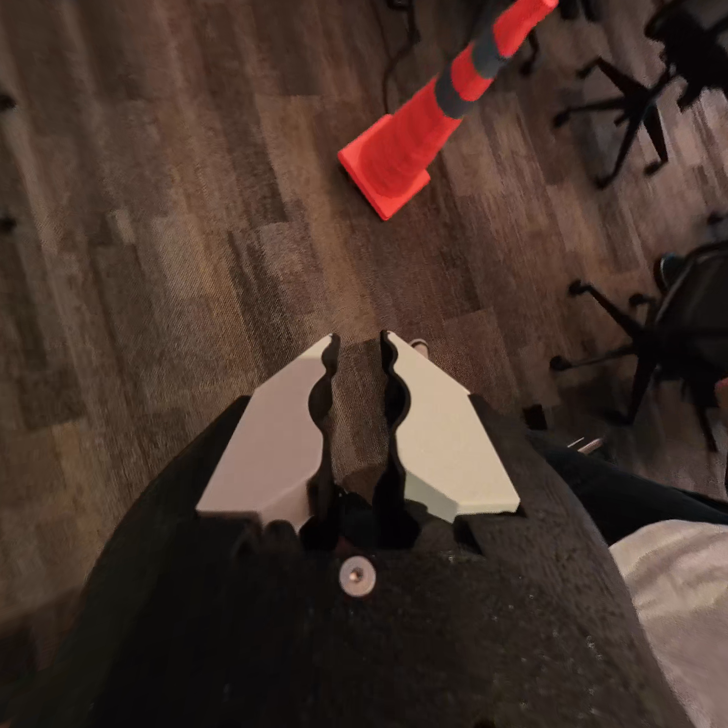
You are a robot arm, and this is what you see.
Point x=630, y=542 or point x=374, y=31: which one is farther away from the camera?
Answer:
point x=374, y=31
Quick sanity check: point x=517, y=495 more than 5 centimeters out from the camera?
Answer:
Yes
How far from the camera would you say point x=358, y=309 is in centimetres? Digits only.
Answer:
117.3
